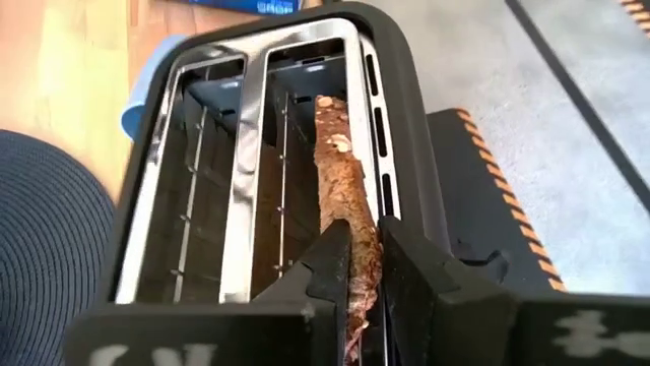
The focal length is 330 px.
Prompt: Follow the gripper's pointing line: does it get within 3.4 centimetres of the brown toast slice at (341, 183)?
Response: Yep.

